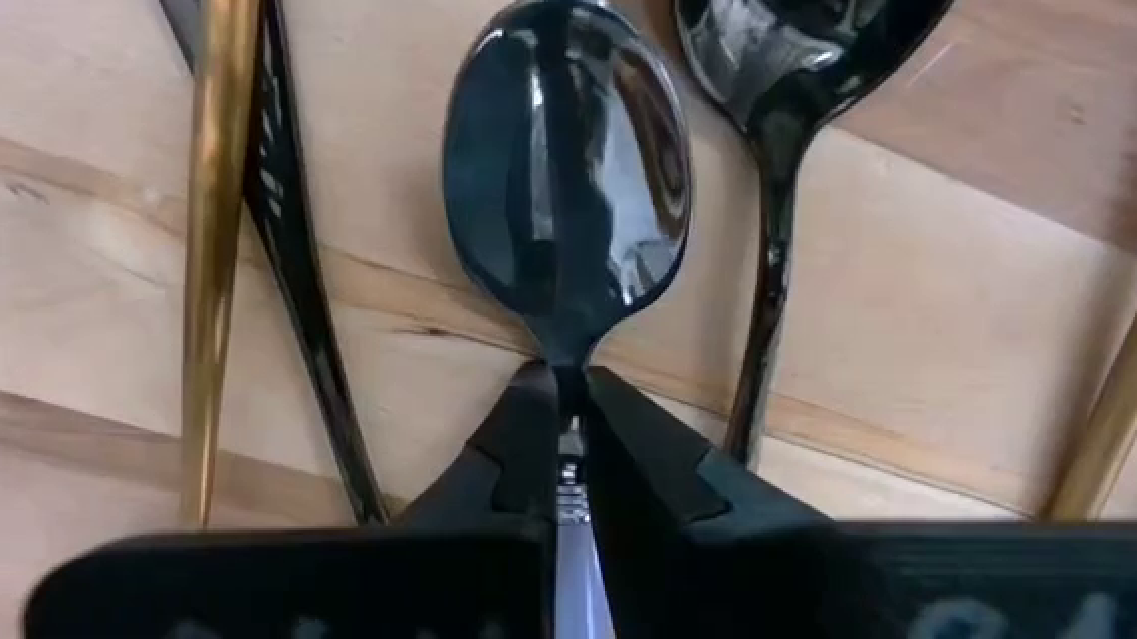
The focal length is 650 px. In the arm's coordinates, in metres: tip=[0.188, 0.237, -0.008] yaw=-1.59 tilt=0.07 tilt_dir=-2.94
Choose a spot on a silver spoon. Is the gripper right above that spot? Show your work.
Silver spoon: pixel (567, 173)
Going straight down, the gripper lands at: (580, 372)
Offset right in the picture ~ -0.005 m
Offset up in the picture ~ 0.038 m
Picture right, in the arm's axes = (cos(yaw), sin(yaw)) = (cos(-1.59), sin(-1.59)) = (-0.019, -1.000)
Picture up, in the arm's axes = (-sin(yaw), cos(yaw)) = (1.000, -0.019)
Move = offset right * picture right + offset up * picture up = -0.005 * (-0.019, -1.000) + 0.038 * (1.000, -0.019) = (0.038, 0.004) m
New position = tip + move = (0.188, 0.237) + (0.038, 0.004) = (0.226, 0.241) m
Length of the move = sqrt(0.038**2 + 0.004**2) = 0.038 m
Lined up (within 0.02 m)? 0.038 >= 0.02, so no
